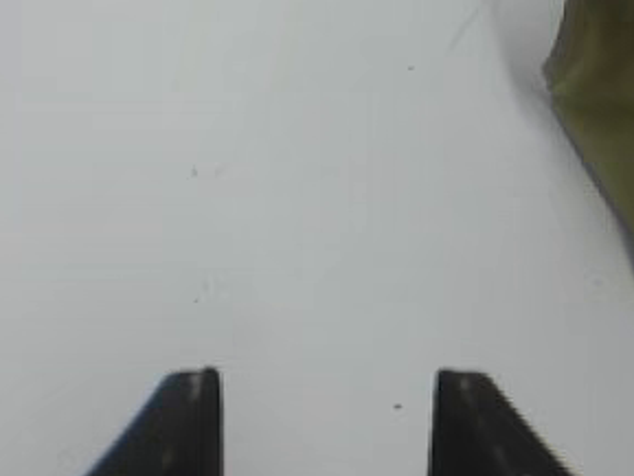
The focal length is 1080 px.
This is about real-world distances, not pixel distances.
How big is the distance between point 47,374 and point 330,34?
0.223 meters

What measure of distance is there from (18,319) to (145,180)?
84mm

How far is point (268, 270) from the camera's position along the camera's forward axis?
0.441 metres

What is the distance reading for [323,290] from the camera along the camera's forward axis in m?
0.434

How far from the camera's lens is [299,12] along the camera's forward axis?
1.783 feet

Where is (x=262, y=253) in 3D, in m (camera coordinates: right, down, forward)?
(-0.023, 0.006, 0.447)

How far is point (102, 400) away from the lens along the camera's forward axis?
0.405m

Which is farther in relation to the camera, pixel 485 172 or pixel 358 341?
pixel 485 172

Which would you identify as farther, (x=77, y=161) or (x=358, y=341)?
(x=77, y=161)

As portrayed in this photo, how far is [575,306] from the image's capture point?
1.404ft

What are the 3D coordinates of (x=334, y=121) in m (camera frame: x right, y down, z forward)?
(0.008, -0.054, 0.494)

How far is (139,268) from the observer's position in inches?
17.44

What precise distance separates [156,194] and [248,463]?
13.5cm

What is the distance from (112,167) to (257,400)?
13.6 centimetres

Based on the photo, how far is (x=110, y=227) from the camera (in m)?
0.456

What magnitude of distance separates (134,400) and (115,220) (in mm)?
88

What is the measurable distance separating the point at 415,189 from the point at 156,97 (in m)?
0.133

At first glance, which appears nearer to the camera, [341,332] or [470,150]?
[341,332]

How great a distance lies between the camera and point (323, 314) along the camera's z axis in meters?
0.427

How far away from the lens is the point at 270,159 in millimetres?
480

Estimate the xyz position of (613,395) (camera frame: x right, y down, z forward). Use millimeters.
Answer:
(108, 57, 403)
